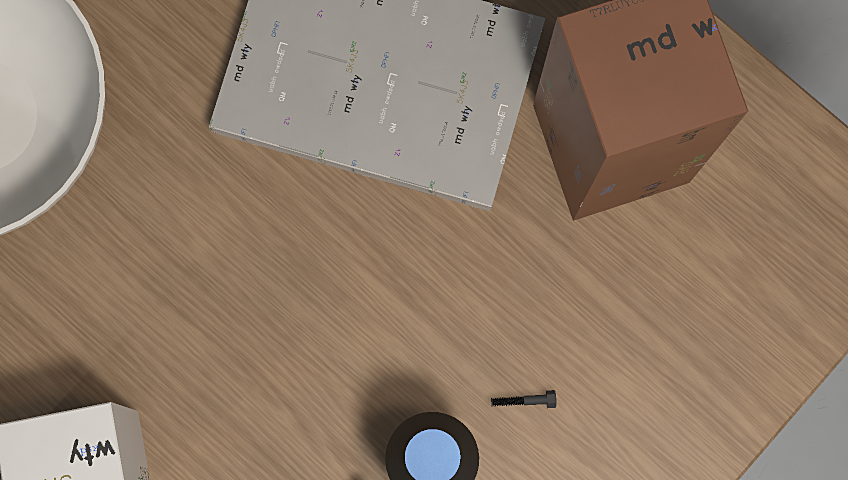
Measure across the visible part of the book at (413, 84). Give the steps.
Physical span ~ 18.1 cm
Opposite edges: (237, 35), (517, 114)
Span in pixels = sqrt((517 - 237)**2 + (114 - 35)**2) = 291 px
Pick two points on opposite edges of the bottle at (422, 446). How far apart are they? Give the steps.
Physical span ~ 5.0 cm
Opposite edges: (387, 446), (477, 446)
Span in pixels = 477 - 387 = 90 px
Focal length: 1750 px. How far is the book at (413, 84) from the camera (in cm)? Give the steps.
Distance = focal length * physical span / span in pixels = 1750 * 18.1 / 291 = 108.8 cm
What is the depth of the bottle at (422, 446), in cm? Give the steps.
Distance = focal length * physical span / span in pixels = 1750 * 5.0 / 90 = 97.2 cm
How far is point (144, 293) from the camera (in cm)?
107.9
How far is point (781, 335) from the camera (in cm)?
107.5
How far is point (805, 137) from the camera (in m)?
1.09
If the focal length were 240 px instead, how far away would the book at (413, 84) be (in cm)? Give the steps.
Distance = focal length * physical span / span in pixels = 240 * 18.1 / 291 = 14.9 cm
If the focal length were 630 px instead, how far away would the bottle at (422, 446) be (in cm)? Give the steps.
Distance = focal length * physical span / span in pixels = 630 * 5.0 / 90 = 35.0 cm
